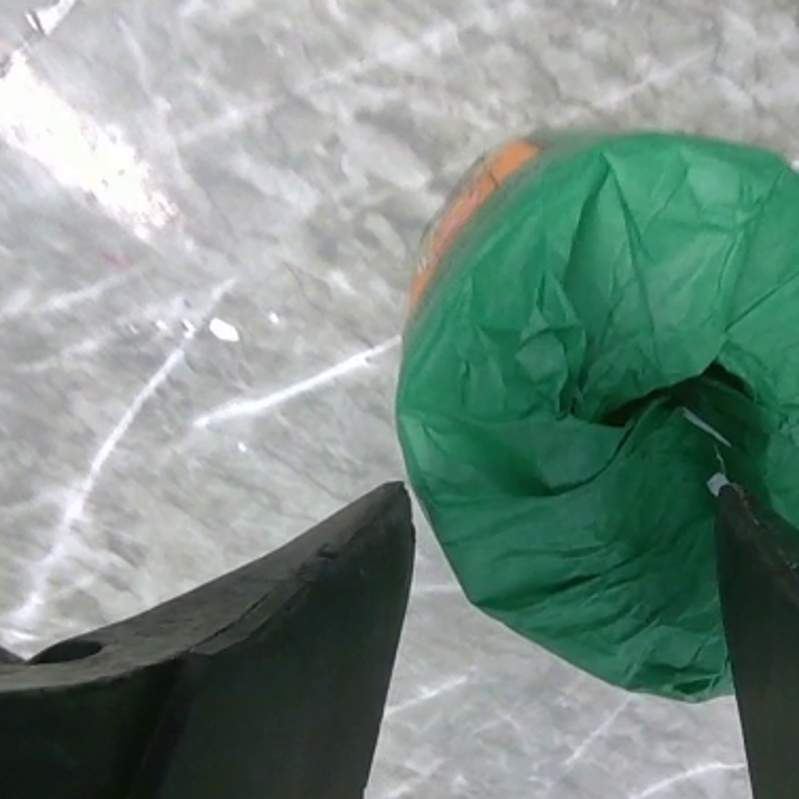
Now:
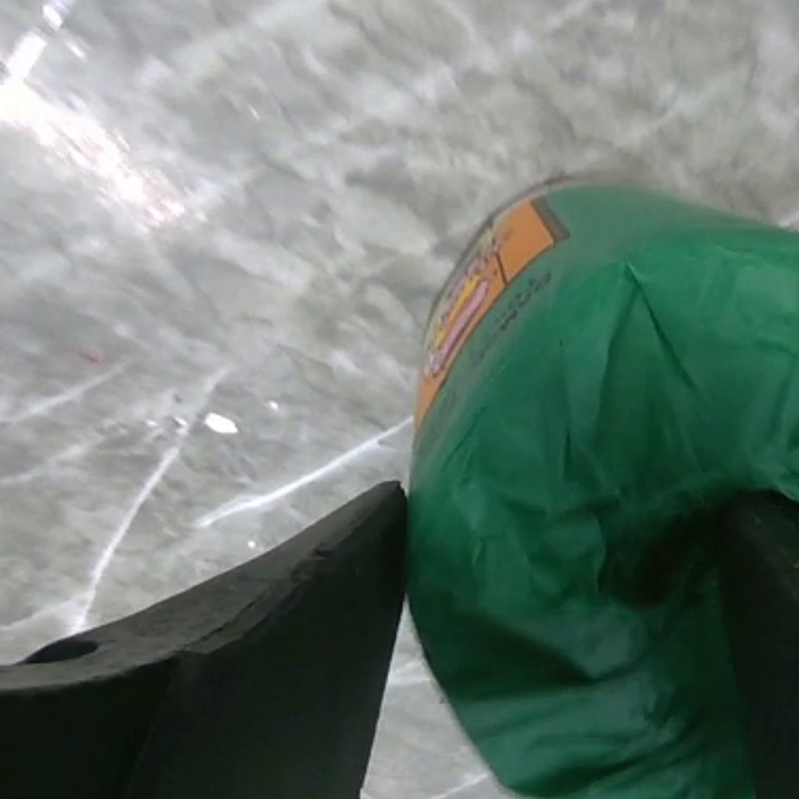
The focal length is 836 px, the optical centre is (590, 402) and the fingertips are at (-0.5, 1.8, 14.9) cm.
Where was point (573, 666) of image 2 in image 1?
[534, 473]
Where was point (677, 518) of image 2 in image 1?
[630, 372]
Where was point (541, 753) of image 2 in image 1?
[505, 568]
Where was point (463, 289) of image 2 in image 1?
[455, 205]
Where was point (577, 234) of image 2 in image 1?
[560, 143]
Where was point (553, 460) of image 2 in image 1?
[530, 298]
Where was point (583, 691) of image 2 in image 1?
[543, 502]
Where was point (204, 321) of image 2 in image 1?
[218, 233]
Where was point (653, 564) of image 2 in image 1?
[609, 412]
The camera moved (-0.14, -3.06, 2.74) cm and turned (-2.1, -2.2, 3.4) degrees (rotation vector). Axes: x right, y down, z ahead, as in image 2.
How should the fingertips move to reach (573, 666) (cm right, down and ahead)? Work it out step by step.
Match in image 1: (534, 473)
Lens distortion: small
Corrected for the turn = (534, 473) rotated by (2.1, 2.2, -3.4) degrees = (570, 444)
Parallax in y = 444 − 666 = -222 px
Pixels from centre = 444 − 402 = 42 px
Depth = (focal length × move down − pixels from centre × move ahead) ÷ parallax = (836 × (-3.06) − 42 × 2.74) ÷ (-222) = (-2558.16 − 115.08) ÷ (-222) = -2673.24 ÷ (-222) = 12.0 cm
Right of the camera = (x − centre x) × depth ÷ focal length = (573 − 590) × 12.0 ÷ 836 = -0.2 cm
Down from the camera = (y − centre y) × depth ÷ focal length = (666 − 402) × 12.0 ÷ 836 = 3.8 cm
Offset = (right, down, depth) − fingertips = (-0.2, 3.8, 12.0) − (-0.5, 1.8, 14.9) = (0.3, 2.0, -2.9) cm
Between the fingers? maybe
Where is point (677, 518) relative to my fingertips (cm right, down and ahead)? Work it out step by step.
Match in image 1: (630, 372)
Lens distortion: small
Corrected for the turn = (630, 372) rotated by (2.1, 2.2, -3.4) degrees = (660, 338)
Parallax in y = 338 − 518 = -180 px
Pixels from centre = 338 − 402 = -64 px
Depth = (focal length × move down − pixels from centre × move ahead) ÷ parallax = (836 × (-3.06) − (-64) × 2.74) ÷ (-180) = (-2558.16 − (-175.36)) ÷ (-180) = -2382.8 ÷ (-180) = 13.2 cm
Right of the camera = (x − centre x) × depth ÷ focal length = (677 − 590) × 13.2 ÷ 836 = 1.4 cm
Down from the camera = (y − centre y) × depth ÷ focal length = (518 − 402) × 13.2 ÷ 836 = 1.8 cm
Offset = (right, down, depth) − fingertips = (1.4, 1.8, 13.2) − (-0.5, 1.8, 14.9) = (1.9, 0.0, -1.7) cm
Between the fingers? maybe
